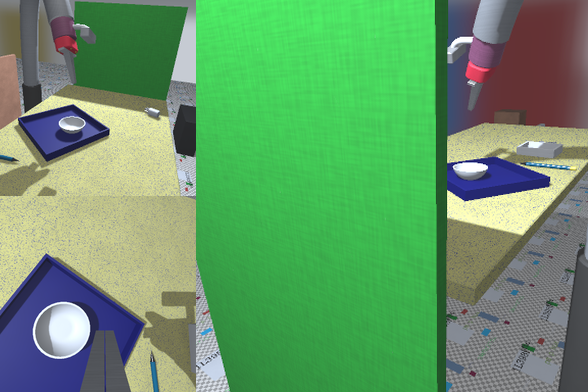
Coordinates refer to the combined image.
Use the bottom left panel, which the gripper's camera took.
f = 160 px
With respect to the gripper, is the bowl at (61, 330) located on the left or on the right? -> Left.
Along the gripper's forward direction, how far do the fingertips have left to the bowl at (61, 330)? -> 0.13 meters.
